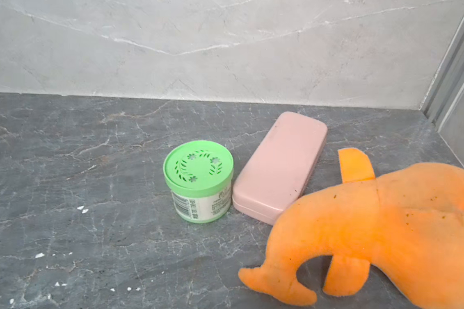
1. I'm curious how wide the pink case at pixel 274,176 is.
2.7 inches
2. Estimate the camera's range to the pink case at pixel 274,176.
11.7 inches
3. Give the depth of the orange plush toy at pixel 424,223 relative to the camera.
8.3 inches
